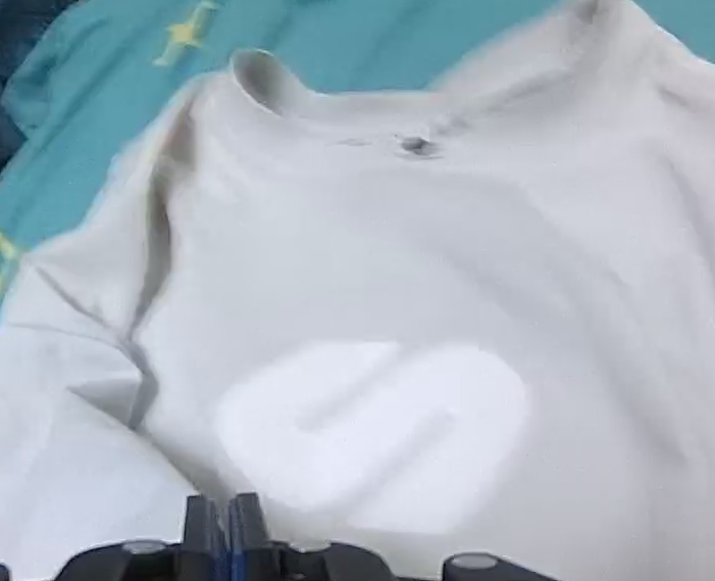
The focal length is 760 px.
Operator: Say the depth of the point at (20,253). Use m. Reply in plain English.
Robot: That's 0.388 meters.
Operator: Say the depth of the point at (581,334). Use m. Reply in plain English.
Robot: That's 0.241 meters.
Operator: Say the depth of the point at (0,47). Use m. Reply in plain English.
Robot: That's 0.760 meters.
